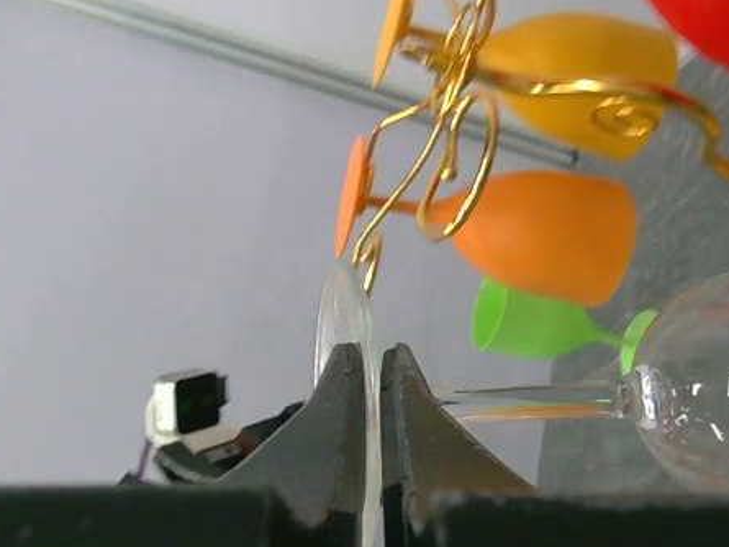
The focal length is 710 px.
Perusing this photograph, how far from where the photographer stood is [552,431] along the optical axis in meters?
0.830

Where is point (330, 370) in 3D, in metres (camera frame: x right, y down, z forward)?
(-0.006, 0.017, 0.124)

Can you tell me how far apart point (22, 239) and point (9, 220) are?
0.029 meters

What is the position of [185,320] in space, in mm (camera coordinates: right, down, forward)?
(-219, 57, 877)

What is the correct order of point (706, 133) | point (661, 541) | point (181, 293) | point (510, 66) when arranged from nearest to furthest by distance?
point (661, 541), point (706, 133), point (510, 66), point (181, 293)

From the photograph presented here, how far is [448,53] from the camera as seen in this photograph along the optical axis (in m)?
0.327

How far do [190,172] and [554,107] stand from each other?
61.1 cm

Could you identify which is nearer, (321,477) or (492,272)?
(321,477)

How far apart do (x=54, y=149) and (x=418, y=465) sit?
91.3 centimetres

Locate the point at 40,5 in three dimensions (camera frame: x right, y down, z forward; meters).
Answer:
(-0.420, -0.348, 0.927)

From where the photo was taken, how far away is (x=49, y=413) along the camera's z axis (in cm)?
81.8

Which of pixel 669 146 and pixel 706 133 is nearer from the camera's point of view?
pixel 706 133

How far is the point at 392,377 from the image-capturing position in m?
0.120

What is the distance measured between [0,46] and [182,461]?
70.2 centimetres

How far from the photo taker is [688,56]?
74.8cm

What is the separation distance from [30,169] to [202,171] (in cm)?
20.5

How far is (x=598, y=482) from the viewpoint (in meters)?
0.702

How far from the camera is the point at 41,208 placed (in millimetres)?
869

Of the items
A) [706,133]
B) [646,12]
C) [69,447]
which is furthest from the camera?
[69,447]

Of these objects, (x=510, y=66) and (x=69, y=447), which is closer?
(x=510, y=66)

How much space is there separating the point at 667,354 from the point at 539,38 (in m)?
0.284

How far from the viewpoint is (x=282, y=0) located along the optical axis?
0.862 m

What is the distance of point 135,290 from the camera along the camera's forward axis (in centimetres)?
87.1
